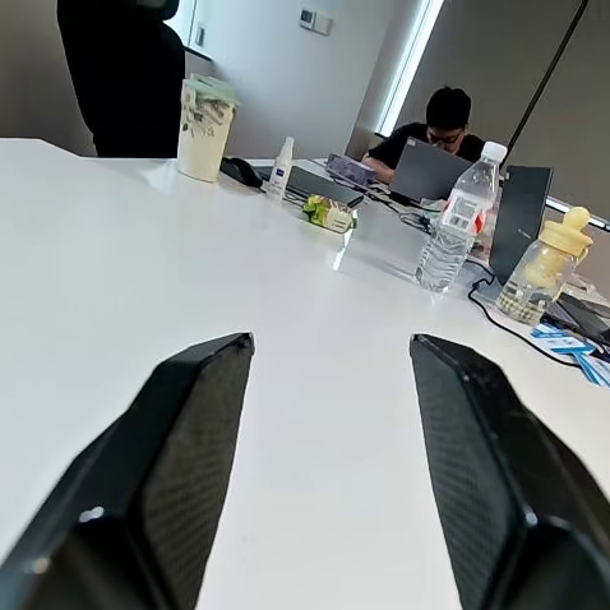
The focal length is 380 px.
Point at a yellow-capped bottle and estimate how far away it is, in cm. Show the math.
Pixel: (549, 262)
Endpoints: (527, 249), (569, 277)
Apparent size = sqrt((569 - 527)^2 + (277 - 249)^2) = 50 px
Actual size: about 7.7 cm
Distance from the camera = focal length * actual size / apparent size = 380 * 7.7 / 50 = 58.5 cm
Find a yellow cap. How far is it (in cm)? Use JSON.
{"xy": [565, 236], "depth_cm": 59.9}
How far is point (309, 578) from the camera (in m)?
0.172
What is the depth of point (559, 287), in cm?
62.3
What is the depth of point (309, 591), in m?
0.168
